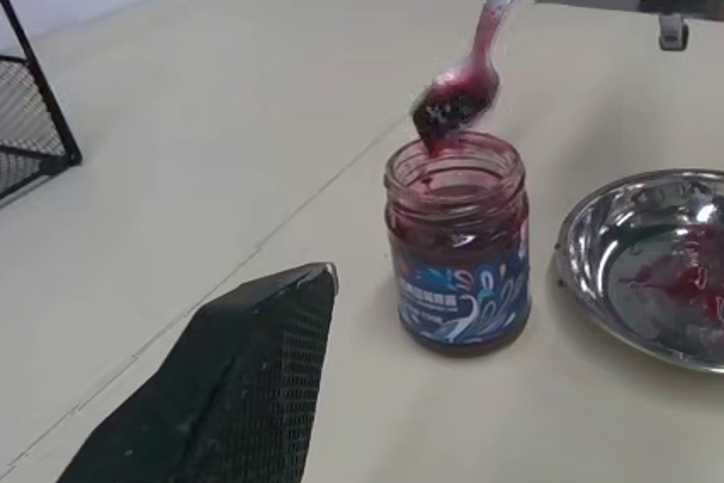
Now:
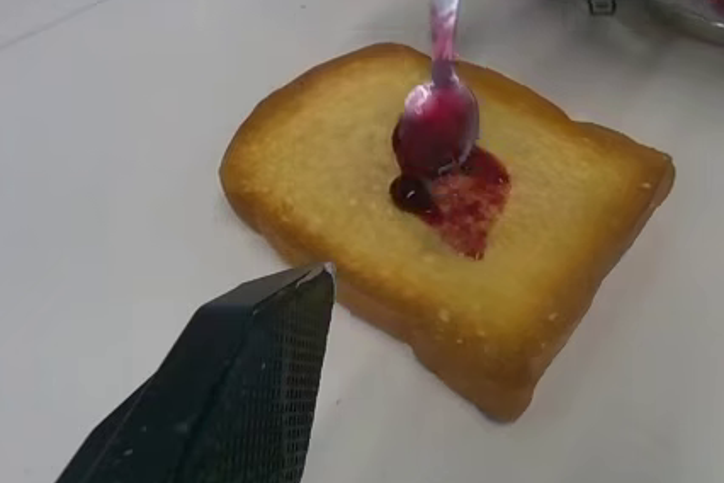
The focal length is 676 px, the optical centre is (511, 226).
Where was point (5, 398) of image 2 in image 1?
out of view
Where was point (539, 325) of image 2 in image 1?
out of view
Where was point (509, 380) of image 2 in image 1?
out of view
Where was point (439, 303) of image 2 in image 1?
out of view
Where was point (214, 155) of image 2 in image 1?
out of view
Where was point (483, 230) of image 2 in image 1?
out of view
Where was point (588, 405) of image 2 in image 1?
out of view
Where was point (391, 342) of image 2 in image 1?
out of view
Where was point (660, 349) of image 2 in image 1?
out of view
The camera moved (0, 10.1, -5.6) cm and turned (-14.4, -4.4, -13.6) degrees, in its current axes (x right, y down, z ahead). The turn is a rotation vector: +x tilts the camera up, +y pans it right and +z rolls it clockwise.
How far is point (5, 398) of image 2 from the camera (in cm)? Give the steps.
Same point in image 1: out of view, so can't triangulate
Depth ≈ 18.9 cm
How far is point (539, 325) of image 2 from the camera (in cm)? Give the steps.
Same point in image 1: out of view, so can't triangulate
Depth ≈ 19.1 cm
